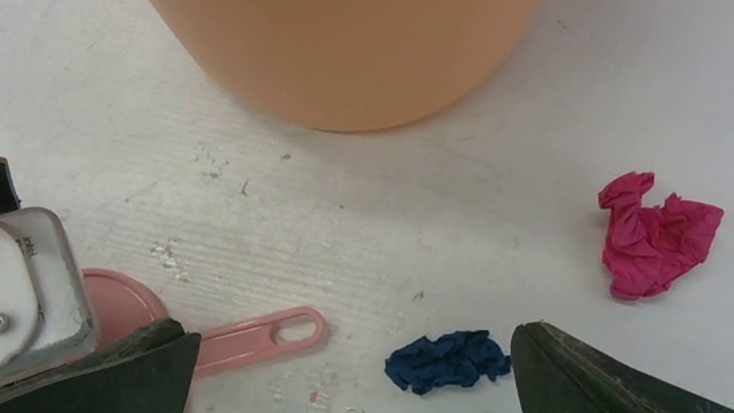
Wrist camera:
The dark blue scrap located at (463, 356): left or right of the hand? right
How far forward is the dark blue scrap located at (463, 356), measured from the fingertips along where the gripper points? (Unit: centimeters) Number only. 6
